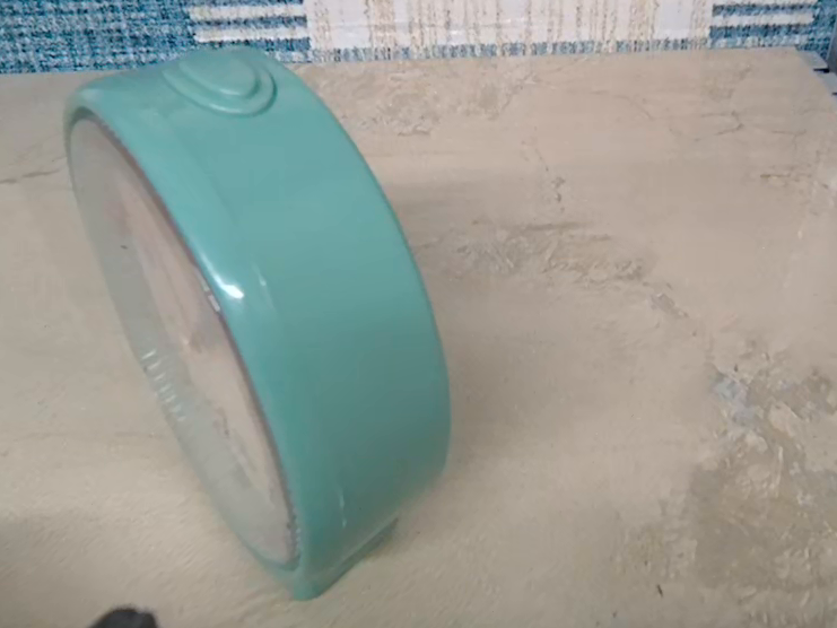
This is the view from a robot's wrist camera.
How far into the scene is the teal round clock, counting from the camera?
14.4 centimeters

